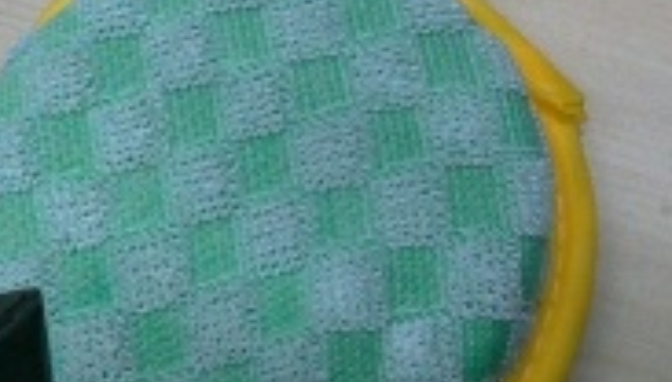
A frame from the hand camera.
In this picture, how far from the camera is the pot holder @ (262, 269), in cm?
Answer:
12.8 centimeters
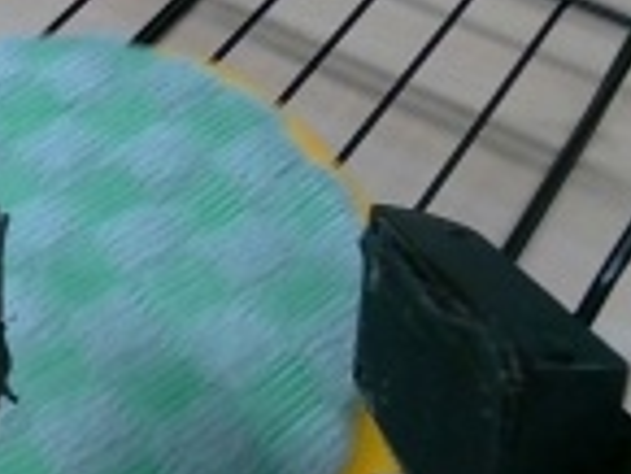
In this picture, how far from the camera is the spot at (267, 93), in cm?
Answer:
24.6 centimeters
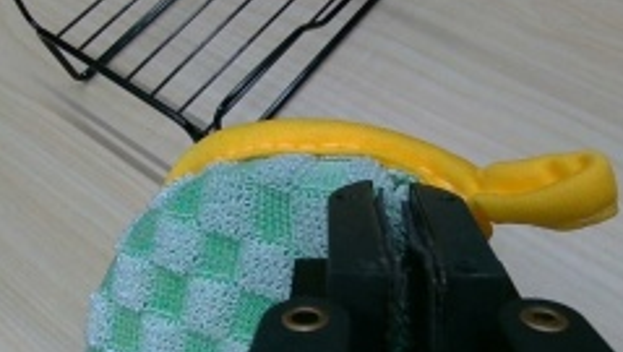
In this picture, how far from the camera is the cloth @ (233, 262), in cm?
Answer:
11.8 centimeters
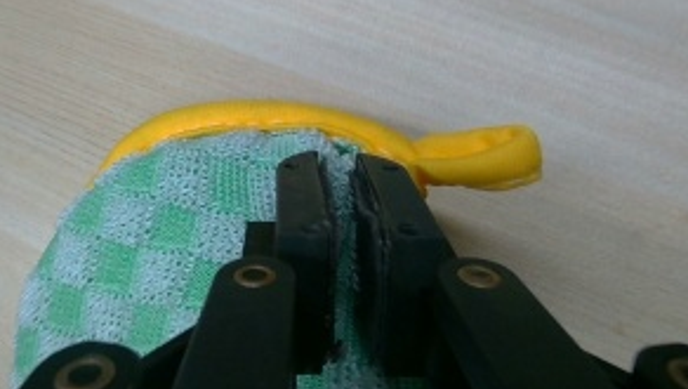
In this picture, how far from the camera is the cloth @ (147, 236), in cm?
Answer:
11.2 centimeters
